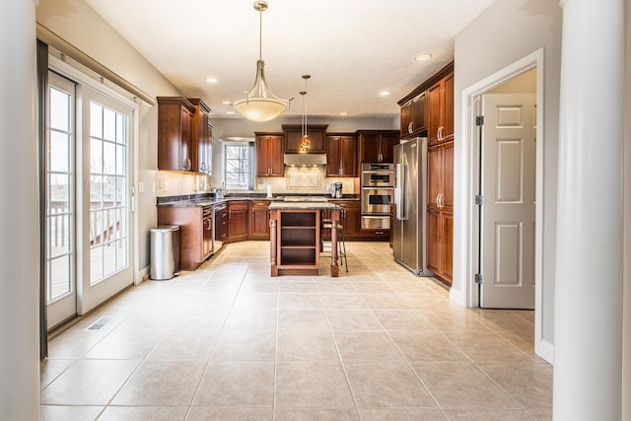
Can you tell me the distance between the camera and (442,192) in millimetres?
4215

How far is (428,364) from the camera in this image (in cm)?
232

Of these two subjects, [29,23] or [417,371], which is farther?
[417,371]

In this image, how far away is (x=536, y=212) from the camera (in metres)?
2.48

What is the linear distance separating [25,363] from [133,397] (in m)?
0.82

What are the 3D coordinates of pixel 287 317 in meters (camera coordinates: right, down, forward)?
(-0.24, 0.93, 3.15)

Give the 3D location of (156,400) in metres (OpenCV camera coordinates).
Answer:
(-0.83, 0.99, 1.88)

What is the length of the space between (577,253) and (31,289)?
6.26 feet

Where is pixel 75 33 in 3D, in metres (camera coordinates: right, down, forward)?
(-1.89, -1.40, 2.86)

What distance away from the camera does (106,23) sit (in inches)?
133

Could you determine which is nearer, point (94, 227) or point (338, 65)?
point (94, 227)

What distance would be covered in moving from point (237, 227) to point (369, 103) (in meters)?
3.61

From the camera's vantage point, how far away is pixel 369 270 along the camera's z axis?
16.7 feet

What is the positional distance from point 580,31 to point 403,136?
423cm

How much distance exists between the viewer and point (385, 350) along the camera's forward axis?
2.52 metres

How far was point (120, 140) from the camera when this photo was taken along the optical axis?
12.8 ft

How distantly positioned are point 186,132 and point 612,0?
4.88m

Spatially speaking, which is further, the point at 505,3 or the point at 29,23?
the point at 505,3

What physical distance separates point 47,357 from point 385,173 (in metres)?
6.50

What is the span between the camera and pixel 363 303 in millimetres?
3611

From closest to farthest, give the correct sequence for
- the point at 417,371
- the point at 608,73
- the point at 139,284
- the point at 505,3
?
the point at 608,73 < the point at 417,371 < the point at 505,3 < the point at 139,284

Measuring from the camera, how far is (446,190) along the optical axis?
4117 millimetres

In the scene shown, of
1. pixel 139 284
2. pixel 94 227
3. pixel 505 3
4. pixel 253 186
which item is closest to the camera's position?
pixel 505 3
